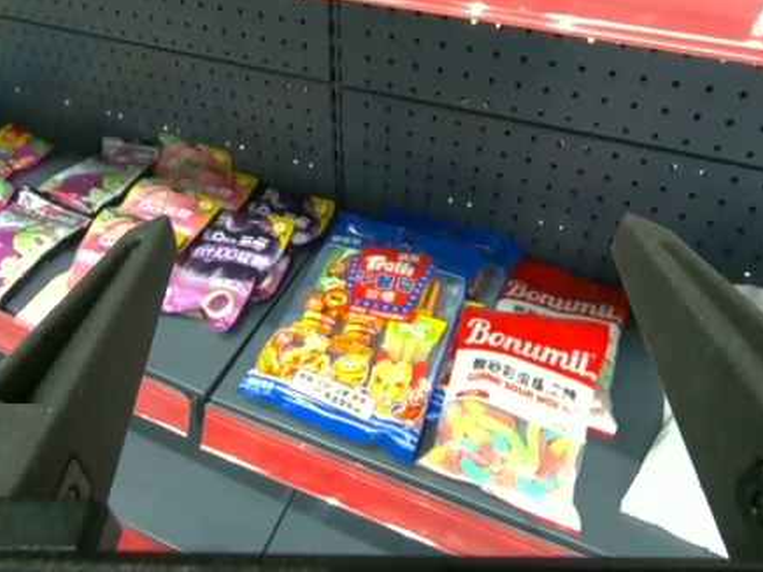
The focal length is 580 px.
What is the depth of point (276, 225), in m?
0.650
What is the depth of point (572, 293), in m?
0.596
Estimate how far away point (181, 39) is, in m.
0.655
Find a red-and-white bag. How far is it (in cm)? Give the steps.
Pixel: (511, 439)
Endpoints: (444, 405), (586, 427)
Apparent span = √((586 − 444)² + (427 − 405)²) = 144 px
Actual span ≈ 11.5 cm
Distance = focal length × actual span / apparent span = 580 × 11.5 / 144 = 46.3 cm
